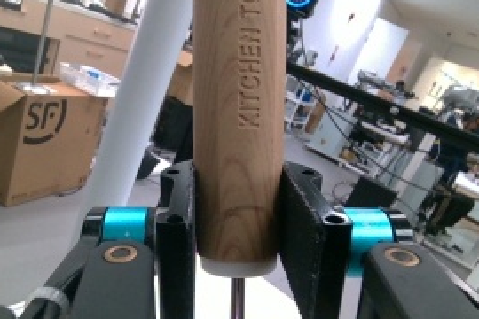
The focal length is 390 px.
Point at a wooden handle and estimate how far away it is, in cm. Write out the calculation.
Pixel: (240, 15)
Opposite edges: (194, 122), (281, 122)
Apparent span = 281 - 194 = 87 px
Physical span: about 2.3 cm
Depth = focal length * physical span / apparent span = 390 * 2.3 / 87 = 10.3 cm
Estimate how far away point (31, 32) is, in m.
2.36
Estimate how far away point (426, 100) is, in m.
4.96
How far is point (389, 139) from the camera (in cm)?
436.0
